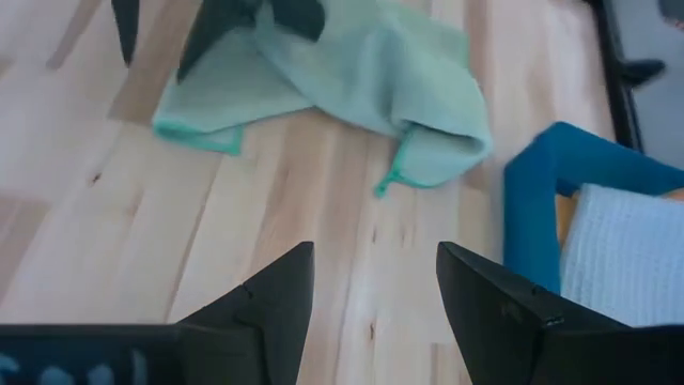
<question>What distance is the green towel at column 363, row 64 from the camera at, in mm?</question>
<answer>307 mm</answer>
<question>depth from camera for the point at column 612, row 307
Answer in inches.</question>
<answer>10.9 in</answer>
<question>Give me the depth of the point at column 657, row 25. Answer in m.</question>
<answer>0.481 m</answer>
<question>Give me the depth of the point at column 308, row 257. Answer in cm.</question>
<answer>9.2 cm</answer>
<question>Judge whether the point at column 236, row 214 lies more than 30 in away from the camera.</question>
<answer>No</answer>
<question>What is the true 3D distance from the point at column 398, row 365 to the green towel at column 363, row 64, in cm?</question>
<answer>25.1 cm</answer>
